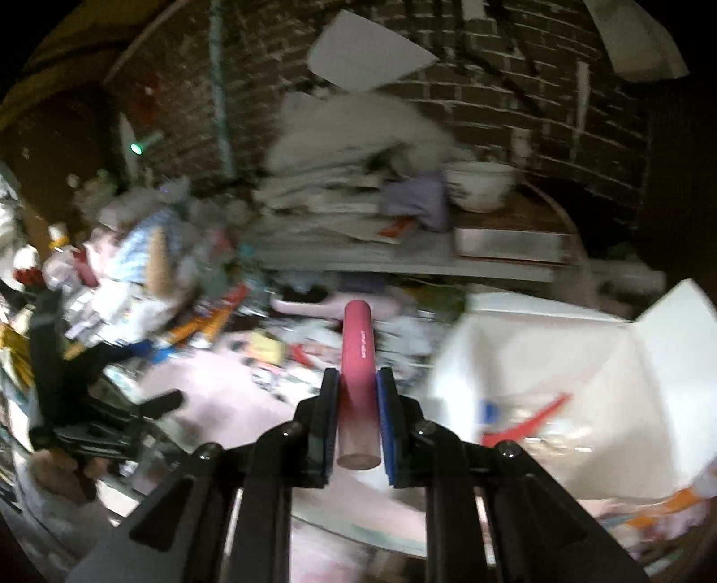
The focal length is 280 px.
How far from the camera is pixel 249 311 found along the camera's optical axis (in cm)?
42.8

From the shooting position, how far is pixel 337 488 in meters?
0.215

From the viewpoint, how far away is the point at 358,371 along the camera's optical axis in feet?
0.404

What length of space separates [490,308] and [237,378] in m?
0.308

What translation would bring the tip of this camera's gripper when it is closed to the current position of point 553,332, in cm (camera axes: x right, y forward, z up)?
(15.4, 4.8, 1.4)

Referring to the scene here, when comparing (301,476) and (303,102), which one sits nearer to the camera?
(301,476)

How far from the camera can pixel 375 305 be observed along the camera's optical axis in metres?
0.383

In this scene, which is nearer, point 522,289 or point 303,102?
point 522,289

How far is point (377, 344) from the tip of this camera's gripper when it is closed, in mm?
236

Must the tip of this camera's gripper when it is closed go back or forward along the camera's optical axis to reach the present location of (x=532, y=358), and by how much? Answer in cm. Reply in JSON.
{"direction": "forward", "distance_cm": 6.9}

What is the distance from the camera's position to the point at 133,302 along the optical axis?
0.327 m

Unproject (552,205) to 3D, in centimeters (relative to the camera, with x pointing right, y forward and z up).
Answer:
(29.2, 31.8, 14.9)

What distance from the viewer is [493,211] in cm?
33.3

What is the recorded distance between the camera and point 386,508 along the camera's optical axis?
7.69 inches

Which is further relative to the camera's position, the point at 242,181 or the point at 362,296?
the point at 242,181

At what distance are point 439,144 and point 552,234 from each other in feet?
0.863

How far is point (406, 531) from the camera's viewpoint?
0.574ft

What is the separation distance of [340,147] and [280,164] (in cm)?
13.2

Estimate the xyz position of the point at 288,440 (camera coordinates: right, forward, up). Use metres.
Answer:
(-0.021, 0.073, -0.040)

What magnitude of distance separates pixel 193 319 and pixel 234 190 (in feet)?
1.235

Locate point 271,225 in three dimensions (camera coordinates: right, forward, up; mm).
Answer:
(-160, 478, 145)

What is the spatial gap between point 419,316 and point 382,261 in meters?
0.091

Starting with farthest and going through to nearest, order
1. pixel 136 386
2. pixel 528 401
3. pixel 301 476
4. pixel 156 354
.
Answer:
pixel 156 354
pixel 136 386
pixel 528 401
pixel 301 476

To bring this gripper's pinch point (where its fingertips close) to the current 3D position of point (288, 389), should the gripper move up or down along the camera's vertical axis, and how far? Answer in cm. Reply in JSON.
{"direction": "down", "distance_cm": 5.6}

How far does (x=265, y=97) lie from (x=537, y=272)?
0.800 meters

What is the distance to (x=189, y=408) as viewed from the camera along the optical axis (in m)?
0.288

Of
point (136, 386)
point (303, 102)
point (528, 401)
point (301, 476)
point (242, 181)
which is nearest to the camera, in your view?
point (301, 476)
